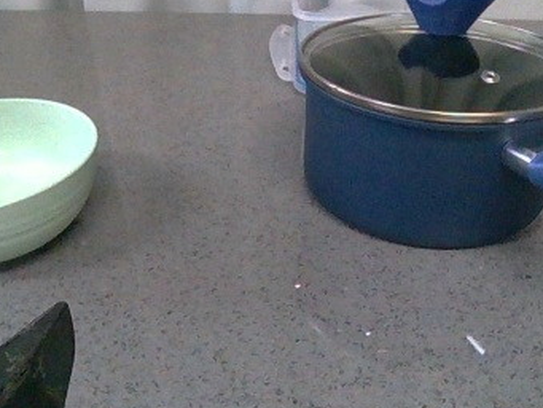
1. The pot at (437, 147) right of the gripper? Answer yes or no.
yes
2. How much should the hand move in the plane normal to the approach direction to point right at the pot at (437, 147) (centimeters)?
right: 7.8 centimetres; down: 8.2 centimetres
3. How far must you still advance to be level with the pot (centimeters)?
21.8 centimetres
